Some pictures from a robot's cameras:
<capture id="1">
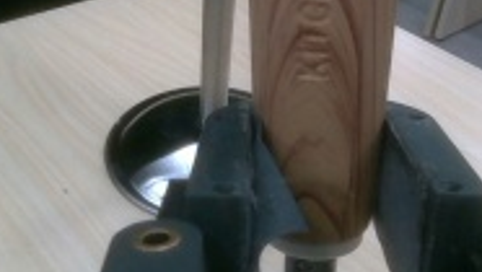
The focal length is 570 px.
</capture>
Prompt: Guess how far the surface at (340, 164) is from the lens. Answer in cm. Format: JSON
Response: {"result_cm": 8.1}

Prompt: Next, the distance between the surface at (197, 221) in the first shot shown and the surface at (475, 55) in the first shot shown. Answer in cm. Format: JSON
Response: {"result_cm": 192.3}

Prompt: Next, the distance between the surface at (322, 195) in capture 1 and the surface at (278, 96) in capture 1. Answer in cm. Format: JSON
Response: {"result_cm": 1.7}

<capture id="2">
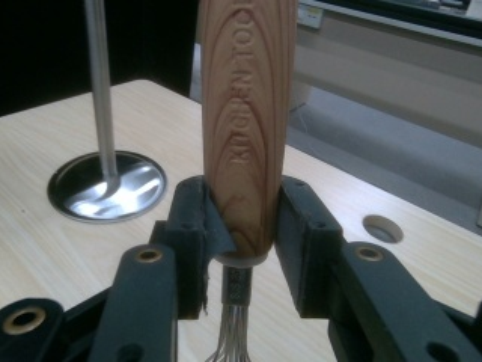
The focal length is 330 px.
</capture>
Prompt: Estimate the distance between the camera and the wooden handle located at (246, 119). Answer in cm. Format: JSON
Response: {"result_cm": 7.4}

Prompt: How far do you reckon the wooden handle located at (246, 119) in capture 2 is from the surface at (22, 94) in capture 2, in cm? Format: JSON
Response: {"result_cm": 105.8}

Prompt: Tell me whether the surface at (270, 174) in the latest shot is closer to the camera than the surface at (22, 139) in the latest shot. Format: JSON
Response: {"result": true}

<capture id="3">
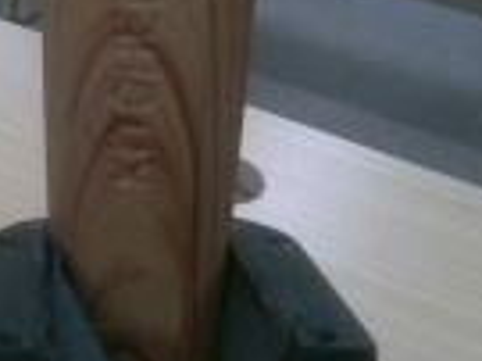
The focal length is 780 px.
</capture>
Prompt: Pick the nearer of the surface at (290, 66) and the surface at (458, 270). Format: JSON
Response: {"result": "surface at (458, 270)"}

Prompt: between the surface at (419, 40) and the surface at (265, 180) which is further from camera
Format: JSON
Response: {"result": "surface at (419, 40)"}

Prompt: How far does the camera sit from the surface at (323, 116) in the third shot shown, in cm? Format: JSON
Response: {"result_cm": 186.3}

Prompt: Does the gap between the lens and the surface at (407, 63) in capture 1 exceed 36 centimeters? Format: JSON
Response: {"result": true}

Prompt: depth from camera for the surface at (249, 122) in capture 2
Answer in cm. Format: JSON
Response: {"result_cm": 7.4}

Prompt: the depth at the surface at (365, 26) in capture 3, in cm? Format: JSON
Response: {"result_cm": 230.0}

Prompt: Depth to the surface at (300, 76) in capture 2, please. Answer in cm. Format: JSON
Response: {"result_cm": 169.3}

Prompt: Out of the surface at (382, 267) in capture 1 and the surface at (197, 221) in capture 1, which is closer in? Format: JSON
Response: {"result": "surface at (197, 221) in capture 1"}

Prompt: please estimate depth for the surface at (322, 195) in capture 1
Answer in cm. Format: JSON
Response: {"result_cm": 8.4}

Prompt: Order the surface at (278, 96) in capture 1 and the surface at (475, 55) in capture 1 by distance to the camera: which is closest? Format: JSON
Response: {"result": "surface at (278, 96) in capture 1"}

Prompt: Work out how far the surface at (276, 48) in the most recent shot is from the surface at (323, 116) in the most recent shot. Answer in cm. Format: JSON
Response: {"result_cm": 30.8}

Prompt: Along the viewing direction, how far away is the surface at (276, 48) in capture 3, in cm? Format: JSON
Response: {"result_cm": 208.4}

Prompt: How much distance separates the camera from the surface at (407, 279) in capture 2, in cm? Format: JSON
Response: {"result_cm": 6.5}

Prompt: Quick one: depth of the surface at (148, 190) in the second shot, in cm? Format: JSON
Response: {"result_cm": 40.4}

